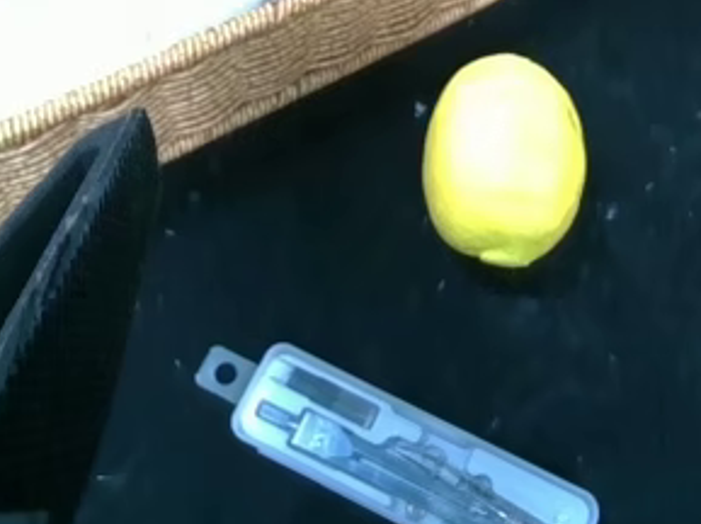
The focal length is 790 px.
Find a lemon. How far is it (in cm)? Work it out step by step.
Location: (503, 139)
Opposite edges: (482, 259), (527, 58)
Size in pixels = √((527 − 482)² + (259 − 58)²) = 206 px
Real size ≈ 7.7 cm
Depth = focal length × real size / size in pixels = 790 × 7.7 / 206 = 29.5 cm
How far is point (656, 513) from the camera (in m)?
0.273
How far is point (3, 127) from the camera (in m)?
0.251
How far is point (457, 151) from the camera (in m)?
0.277
